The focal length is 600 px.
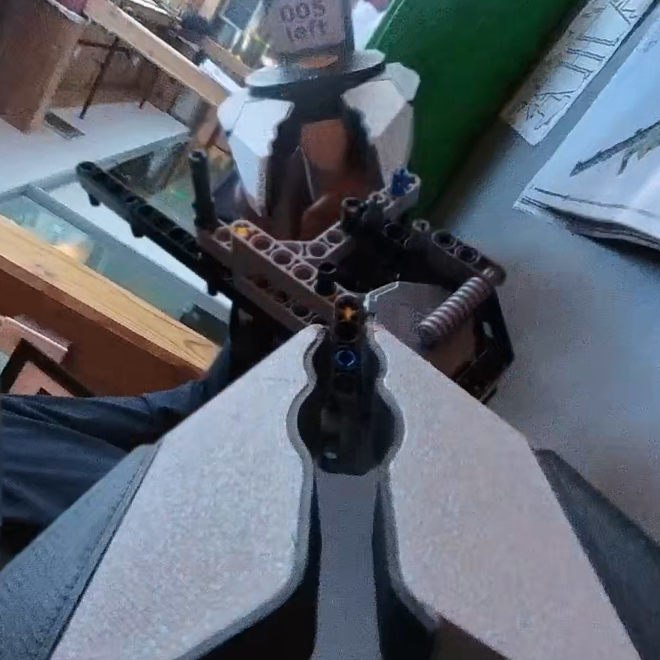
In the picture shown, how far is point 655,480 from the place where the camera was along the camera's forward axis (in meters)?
0.15

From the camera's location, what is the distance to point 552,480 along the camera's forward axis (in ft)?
0.28

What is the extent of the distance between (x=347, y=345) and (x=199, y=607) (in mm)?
87

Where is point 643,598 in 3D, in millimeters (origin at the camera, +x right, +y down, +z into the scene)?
(37, 32, 68)

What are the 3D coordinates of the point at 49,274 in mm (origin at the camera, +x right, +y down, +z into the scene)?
(-529, -96, 1173)

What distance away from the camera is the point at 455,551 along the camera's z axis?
0.247ft

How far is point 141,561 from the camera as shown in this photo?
74mm

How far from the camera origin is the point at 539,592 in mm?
69

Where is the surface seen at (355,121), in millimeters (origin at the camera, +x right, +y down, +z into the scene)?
(12, -93, 289)

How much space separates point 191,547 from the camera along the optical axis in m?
0.08

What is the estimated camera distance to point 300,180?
33.2cm

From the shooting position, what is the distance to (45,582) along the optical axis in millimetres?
72

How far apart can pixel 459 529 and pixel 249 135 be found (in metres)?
0.23

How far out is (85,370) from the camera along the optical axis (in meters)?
1.18
